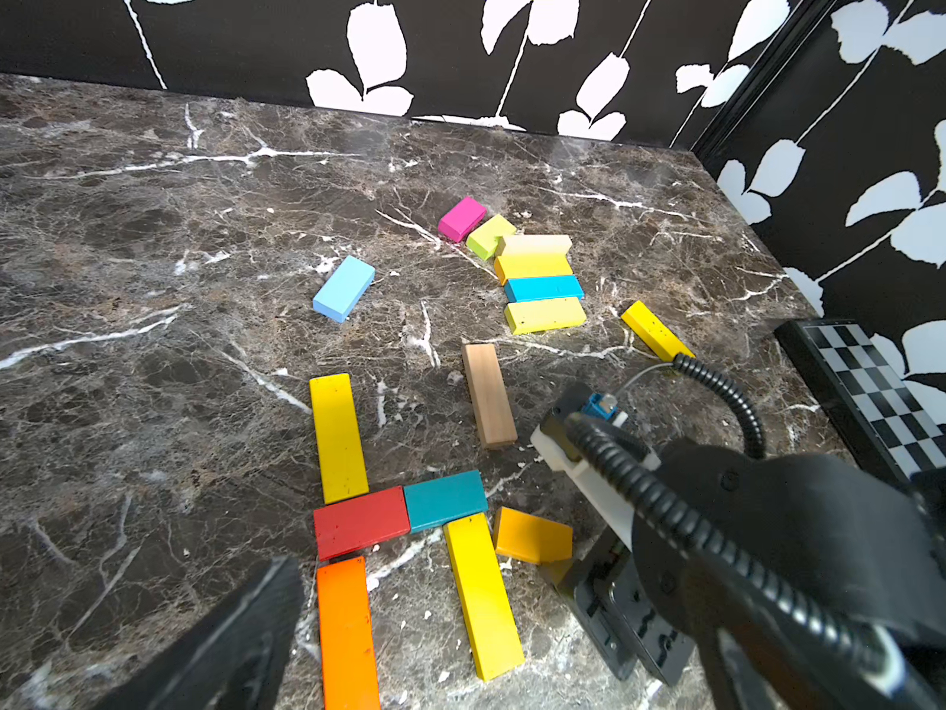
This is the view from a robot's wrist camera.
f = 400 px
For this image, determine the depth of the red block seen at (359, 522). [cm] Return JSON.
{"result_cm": 27.0}

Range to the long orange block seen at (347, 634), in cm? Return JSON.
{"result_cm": 23.8}

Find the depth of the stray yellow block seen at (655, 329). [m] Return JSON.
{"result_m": 0.465}

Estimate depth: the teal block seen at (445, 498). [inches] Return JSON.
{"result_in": 11.6}

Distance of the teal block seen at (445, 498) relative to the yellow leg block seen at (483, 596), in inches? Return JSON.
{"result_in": 2.6}

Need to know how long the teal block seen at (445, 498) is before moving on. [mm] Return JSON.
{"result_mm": 59}

